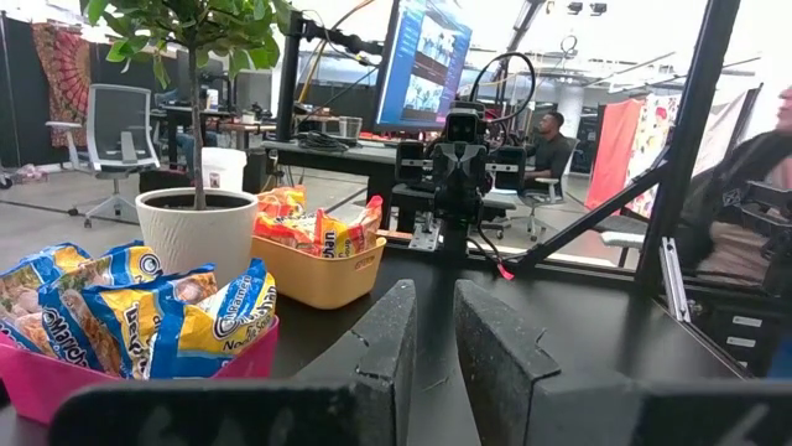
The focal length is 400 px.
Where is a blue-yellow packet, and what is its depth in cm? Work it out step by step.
Pixel: (207, 332)
Edges: (151, 352), (275, 299)
Apparent size = √((275 − 151)² + (352 − 299)²) = 135 px
Real size ≈ 9.9 cm
Distance = focal length × real size / apparent size = 400 × 9.9 / 135 = 29.3 cm
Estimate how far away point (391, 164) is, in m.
1.163
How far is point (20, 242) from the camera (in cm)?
271.2
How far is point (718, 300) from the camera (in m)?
0.700
